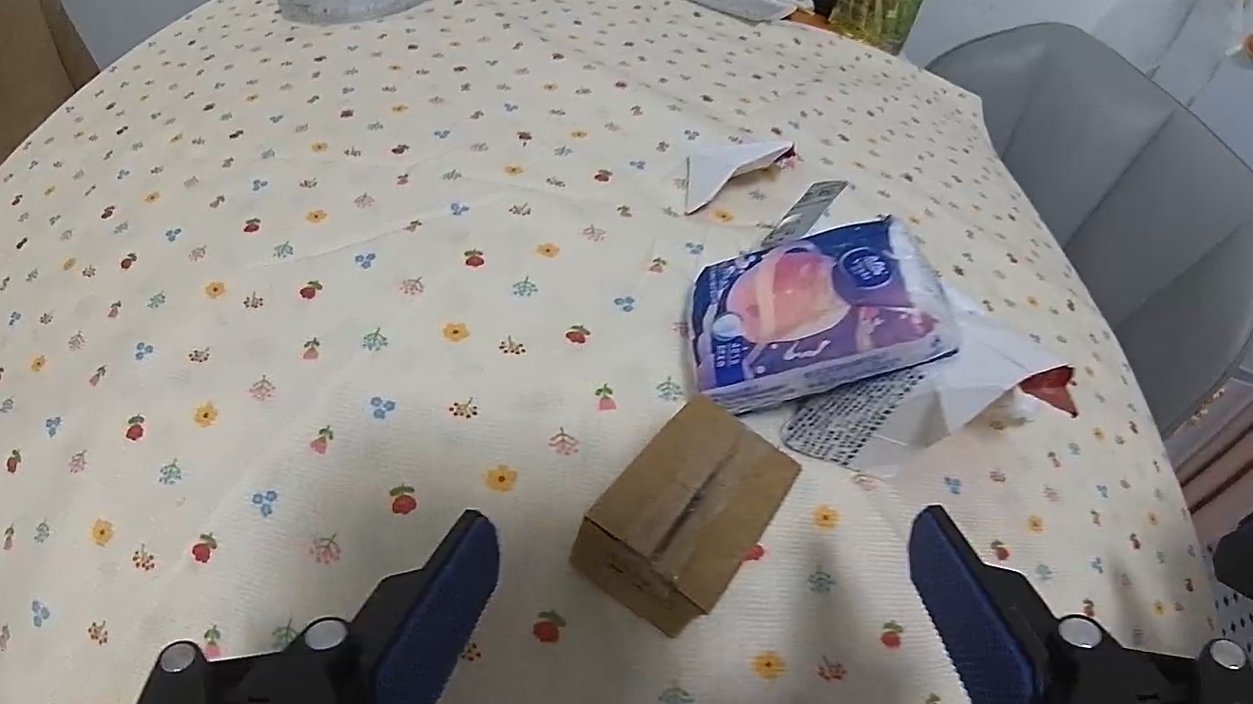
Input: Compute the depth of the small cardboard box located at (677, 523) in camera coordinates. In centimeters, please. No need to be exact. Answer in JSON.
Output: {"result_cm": 12}
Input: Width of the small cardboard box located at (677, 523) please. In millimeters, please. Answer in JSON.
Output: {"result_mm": 31}
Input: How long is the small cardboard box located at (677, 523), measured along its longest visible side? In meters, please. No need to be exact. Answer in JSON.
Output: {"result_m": 0.05}
